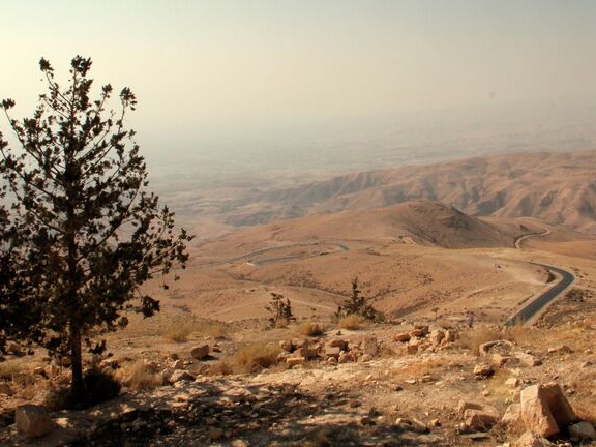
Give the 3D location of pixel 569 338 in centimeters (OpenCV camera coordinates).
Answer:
(562, 240, 1186)

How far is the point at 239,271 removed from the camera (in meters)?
68.2

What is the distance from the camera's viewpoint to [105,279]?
962 cm

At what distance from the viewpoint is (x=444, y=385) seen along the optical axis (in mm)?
9610

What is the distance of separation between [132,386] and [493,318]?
24250 mm

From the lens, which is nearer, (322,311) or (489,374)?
(489,374)

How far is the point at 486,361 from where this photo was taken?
1075 cm

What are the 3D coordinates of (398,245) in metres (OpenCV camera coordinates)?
(13.58, 3.02, 75.61)

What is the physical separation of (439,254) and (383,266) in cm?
766

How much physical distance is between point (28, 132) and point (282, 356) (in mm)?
7707

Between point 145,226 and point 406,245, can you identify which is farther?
point 406,245

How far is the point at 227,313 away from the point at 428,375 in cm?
3428

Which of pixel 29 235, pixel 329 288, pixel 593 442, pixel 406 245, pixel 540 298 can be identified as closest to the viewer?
pixel 593 442

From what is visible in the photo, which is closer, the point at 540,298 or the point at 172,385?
the point at 172,385

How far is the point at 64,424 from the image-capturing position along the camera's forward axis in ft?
29.9

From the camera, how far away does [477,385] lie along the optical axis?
955cm

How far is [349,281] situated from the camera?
56.1m

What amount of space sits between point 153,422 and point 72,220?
12.6 feet

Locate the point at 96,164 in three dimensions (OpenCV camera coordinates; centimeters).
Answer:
(-380, -112, 1014)

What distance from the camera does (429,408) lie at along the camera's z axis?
28.4ft

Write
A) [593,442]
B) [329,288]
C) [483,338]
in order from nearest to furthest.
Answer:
1. [593,442]
2. [483,338]
3. [329,288]

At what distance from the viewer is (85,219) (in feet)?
32.3

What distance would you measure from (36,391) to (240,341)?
21.5 feet
